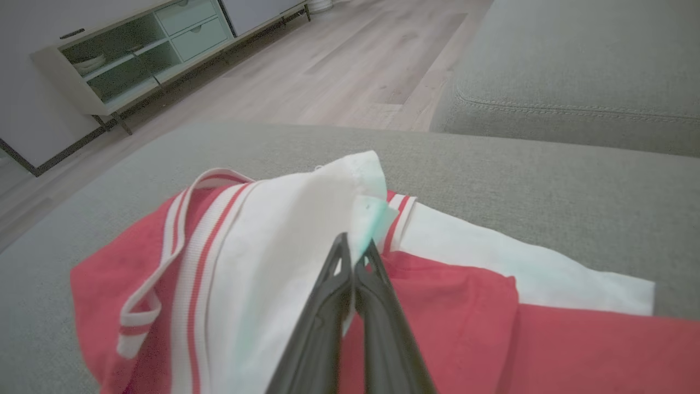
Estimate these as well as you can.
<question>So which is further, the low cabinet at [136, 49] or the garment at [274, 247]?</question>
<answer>the low cabinet</answer>
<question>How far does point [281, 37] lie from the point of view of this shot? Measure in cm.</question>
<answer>approximately 231.5 cm</answer>
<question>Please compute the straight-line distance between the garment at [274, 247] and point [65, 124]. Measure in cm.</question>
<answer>approximately 218.2 cm</answer>
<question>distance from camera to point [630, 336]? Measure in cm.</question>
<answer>approximately 10.2 cm</answer>
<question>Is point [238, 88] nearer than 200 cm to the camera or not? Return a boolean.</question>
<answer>true</answer>
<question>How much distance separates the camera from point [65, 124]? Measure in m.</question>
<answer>approximately 1.472 m</answer>
